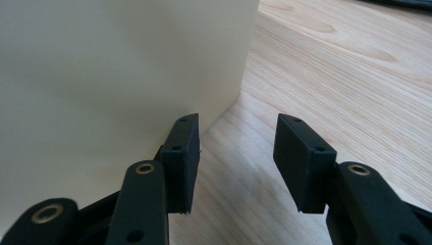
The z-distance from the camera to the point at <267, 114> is 14 cm.
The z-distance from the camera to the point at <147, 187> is 6 cm.
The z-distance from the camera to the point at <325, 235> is 11 cm.
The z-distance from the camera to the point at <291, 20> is 19 cm.
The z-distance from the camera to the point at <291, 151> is 8 cm.
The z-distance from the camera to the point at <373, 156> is 13 cm.
